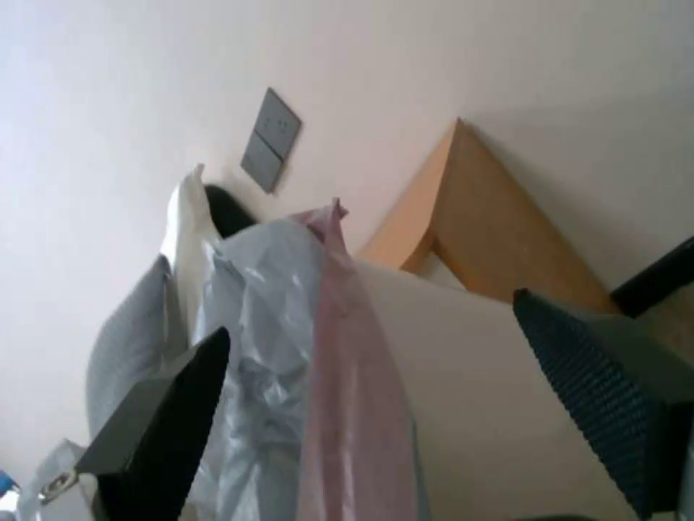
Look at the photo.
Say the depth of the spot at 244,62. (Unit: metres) The spot at 244,62 lies at roughly 0.749 m from the camera.
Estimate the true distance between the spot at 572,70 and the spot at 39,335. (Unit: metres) Measured point to point, the spot at 572,70 and the spot at 39,335 are 2.227 m apart.
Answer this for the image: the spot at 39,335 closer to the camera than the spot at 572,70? No
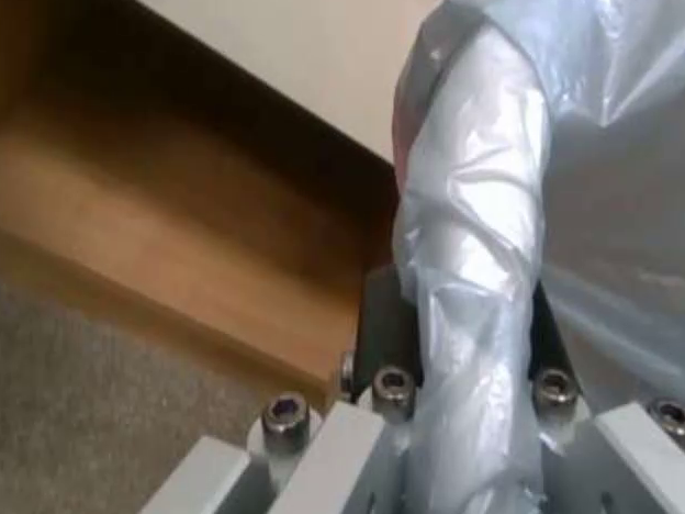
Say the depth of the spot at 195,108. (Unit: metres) The spot at 195,108 lies at roughly 0.663 m from the camera.
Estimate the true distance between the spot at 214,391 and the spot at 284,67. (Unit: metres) Measured point to point, the spot at 214,391 and the spot at 284,67 are 0.309 m apart.
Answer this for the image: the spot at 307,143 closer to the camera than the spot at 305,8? No
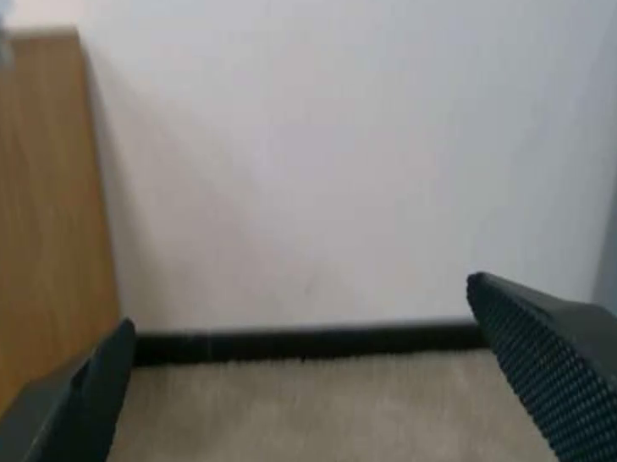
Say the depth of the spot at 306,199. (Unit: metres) The spot at 306,199 lies at roughly 0.695 m from the camera.
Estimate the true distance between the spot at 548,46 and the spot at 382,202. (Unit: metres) Measured point to point, the spot at 548,46 and the spot at 382,202 are 0.302 m apart.
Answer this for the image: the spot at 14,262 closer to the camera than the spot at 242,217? Yes
